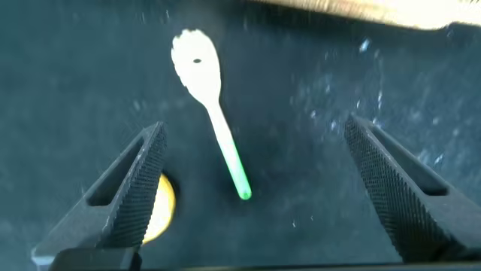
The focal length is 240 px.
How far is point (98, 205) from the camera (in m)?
0.076
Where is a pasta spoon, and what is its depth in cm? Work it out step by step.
Pixel: (213, 121)
Edge pixels: (185, 29), (242, 199)
Size in the image = √((242 − 185)² + (199 − 29)²) = 179 px
Real size ≈ 17.8 cm
Distance = focal length × real size ÷ size in the image = 240 × 17.8 ÷ 179 = 23.9 cm
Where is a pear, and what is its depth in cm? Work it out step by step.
Pixel: (159, 211)
Edge pixels: (155, 239), (170, 183)
Size in the image = √((170 − 155)² + (239 − 183)²) = 58 px
Real size ≈ 5.3 cm
Distance = focal length × real size ÷ size in the image = 240 × 5.3 ÷ 58 = 21.9 cm
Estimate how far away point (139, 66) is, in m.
0.214
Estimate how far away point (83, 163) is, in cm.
24.0
